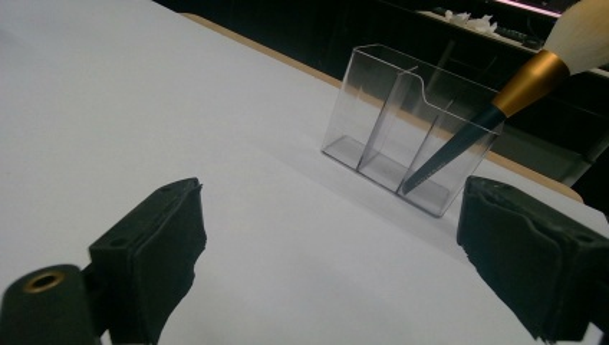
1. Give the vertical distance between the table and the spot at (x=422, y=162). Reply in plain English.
Its height is 4.2 cm.
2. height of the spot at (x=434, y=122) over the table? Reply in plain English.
Its height is 7.9 cm.
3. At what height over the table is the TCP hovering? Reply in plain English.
The tips are 8.8 cm up.
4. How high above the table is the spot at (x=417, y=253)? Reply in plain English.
It's 0.0 cm up.
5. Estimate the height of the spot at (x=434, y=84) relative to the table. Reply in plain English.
It's 9.0 cm up.
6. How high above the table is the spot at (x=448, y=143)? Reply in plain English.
Its height is 6.7 cm.
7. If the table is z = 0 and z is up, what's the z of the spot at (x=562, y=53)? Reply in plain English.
It's 14.5 cm up.
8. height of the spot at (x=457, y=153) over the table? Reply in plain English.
Its height is 6.3 cm.
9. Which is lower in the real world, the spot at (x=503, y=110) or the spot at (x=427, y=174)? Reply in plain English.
The spot at (x=427, y=174) is lower.
